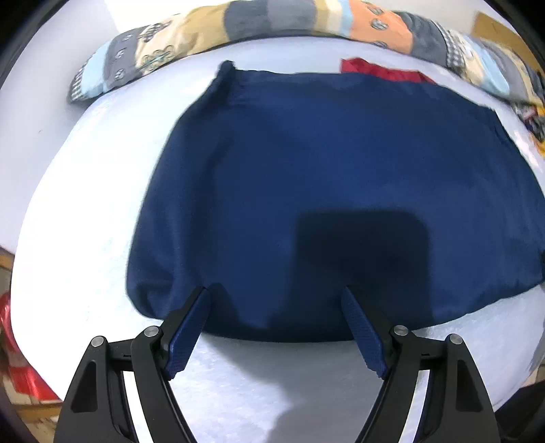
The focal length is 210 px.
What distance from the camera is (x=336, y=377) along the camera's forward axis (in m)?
0.096

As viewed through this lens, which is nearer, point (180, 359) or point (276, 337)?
point (180, 359)

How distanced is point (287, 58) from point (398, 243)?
37.1 centimetres

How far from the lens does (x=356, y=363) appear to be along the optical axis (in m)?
0.098

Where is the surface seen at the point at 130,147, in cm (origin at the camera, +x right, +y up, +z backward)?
(-19.6, 11.7, -23.1)

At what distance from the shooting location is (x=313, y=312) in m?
0.109

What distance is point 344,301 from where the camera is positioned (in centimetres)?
10.1

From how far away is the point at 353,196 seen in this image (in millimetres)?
129

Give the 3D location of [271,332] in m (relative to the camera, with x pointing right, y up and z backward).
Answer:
(0.000, -0.057, -0.110)

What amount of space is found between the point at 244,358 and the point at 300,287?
0.056 meters

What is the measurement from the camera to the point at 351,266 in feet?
0.379

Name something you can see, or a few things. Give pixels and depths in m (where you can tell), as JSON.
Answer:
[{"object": "patchwork quilt", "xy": [258, 20]}, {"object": "navy garment", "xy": [324, 190], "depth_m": 0.134}, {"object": "red cloth", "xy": [385, 71], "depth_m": 0.227}, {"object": "white bed", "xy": [85, 211]}]

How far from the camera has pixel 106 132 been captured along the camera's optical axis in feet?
0.926

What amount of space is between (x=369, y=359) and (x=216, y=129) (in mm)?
193

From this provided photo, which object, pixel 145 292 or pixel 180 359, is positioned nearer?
pixel 180 359

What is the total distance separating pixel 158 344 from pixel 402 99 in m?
0.285

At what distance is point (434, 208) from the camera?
0.118 metres

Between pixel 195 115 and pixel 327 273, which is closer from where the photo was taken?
pixel 327 273
